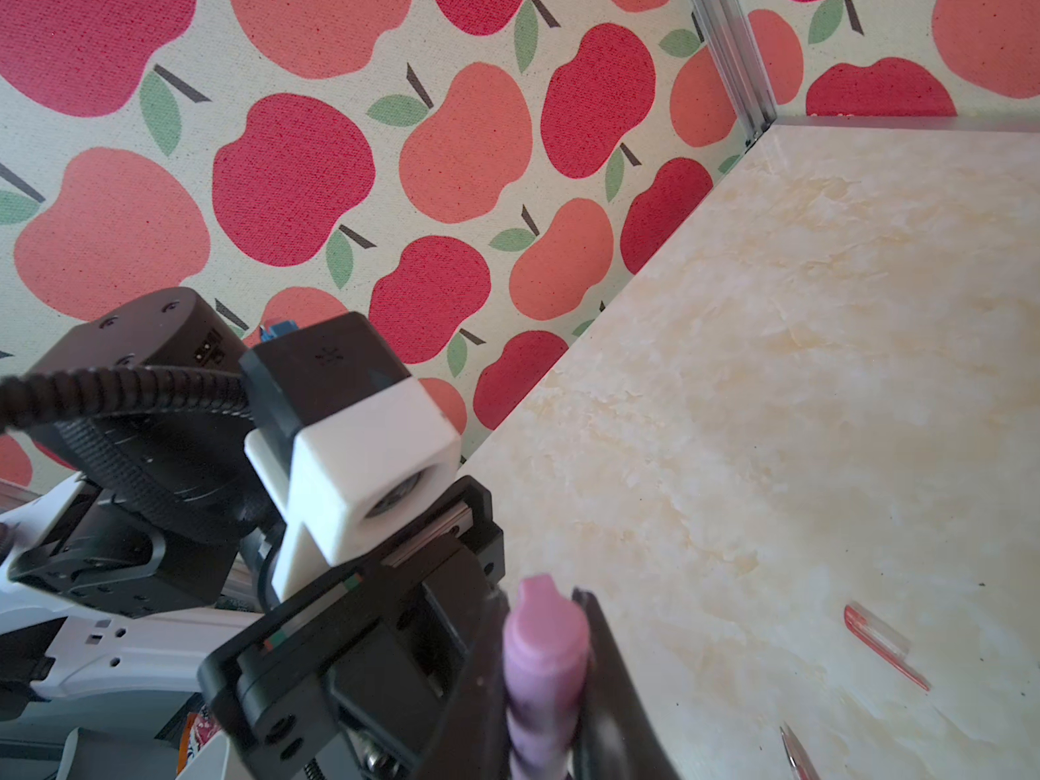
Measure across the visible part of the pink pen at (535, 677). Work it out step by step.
Real size ≈ 1.2 cm
Edges: (504, 677), (584, 677)
Size in the image = 584 - 504 = 80 px
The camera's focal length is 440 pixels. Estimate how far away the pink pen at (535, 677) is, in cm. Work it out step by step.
Depth = focal length * real size / size in the image = 440 * 1.2 / 80 = 6.6 cm
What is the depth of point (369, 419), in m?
0.098
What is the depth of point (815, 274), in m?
0.460
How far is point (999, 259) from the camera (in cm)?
35.8
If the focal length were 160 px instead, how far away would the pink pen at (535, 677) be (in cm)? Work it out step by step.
Depth = focal length * real size / size in the image = 160 * 1.2 / 80 = 2.4 cm
